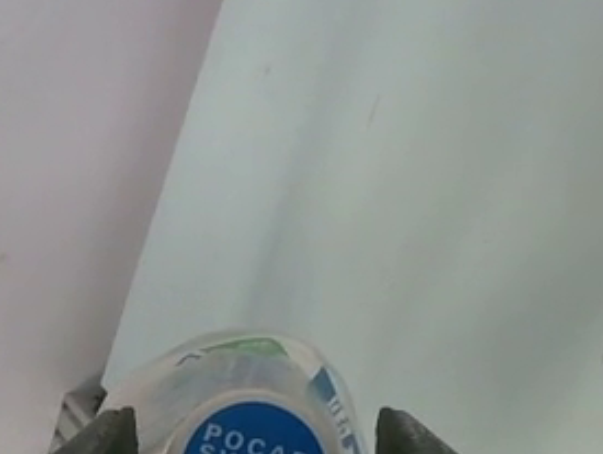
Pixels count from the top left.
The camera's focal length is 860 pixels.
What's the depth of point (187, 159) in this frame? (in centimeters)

Roughly 77.1 cm

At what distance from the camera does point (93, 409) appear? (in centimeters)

Roughly 85.2 cm

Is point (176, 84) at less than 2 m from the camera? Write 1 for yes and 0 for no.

1

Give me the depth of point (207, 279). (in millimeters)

Roughly 710 mm

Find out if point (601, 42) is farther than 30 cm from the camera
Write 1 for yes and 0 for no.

1

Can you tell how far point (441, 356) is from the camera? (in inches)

Roughly 19.8 in

